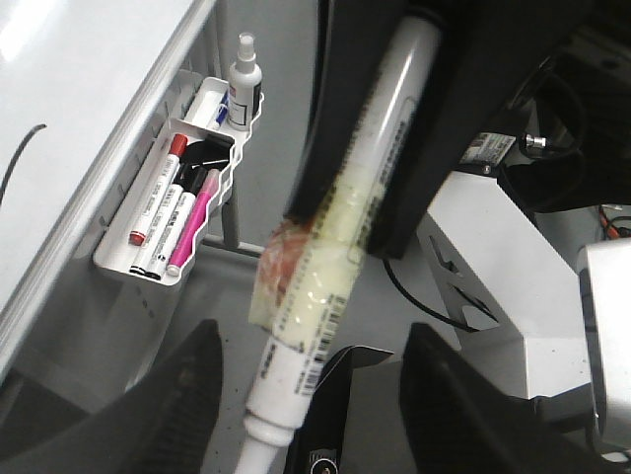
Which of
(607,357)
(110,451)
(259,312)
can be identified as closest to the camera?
(110,451)

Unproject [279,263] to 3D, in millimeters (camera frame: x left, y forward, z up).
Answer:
(9, 125, -12)

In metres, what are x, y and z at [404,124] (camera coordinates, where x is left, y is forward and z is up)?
(-0.022, 0.119, 0.023)

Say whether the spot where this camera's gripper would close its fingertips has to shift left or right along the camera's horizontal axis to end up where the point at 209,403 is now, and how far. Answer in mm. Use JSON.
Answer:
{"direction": "left", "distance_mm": 21}

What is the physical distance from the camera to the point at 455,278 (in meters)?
0.568

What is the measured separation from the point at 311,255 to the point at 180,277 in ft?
1.256

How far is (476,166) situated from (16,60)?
1.384 feet

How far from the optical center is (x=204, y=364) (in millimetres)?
93

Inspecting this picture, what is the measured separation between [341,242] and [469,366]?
0.040 m

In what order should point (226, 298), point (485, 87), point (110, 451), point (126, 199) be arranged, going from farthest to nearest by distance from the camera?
point (226, 298)
point (126, 199)
point (485, 87)
point (110, 451)

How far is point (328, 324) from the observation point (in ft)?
0.388

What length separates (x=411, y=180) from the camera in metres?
0.116

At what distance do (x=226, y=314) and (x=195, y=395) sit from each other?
3.722 ft

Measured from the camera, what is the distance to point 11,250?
301 millimetres

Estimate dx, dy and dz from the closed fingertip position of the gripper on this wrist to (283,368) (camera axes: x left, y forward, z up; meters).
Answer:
(0.007, 0.000, -0.003)

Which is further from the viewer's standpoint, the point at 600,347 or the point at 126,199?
the point at 126,199

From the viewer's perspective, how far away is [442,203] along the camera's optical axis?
533mm

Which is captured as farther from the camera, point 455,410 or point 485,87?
point 485,87

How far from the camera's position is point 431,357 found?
0.096 metres

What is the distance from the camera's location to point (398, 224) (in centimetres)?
11.7

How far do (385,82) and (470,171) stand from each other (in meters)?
0.442

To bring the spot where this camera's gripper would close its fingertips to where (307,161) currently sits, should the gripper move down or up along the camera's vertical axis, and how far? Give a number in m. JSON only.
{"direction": "up", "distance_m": 0.046}

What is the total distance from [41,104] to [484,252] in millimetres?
437

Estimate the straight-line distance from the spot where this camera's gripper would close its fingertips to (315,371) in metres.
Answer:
0.004

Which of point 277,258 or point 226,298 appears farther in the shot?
point 226,298

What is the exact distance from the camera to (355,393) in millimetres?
979

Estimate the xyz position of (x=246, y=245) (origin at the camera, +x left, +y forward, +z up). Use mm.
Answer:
(175, 1227, -71)
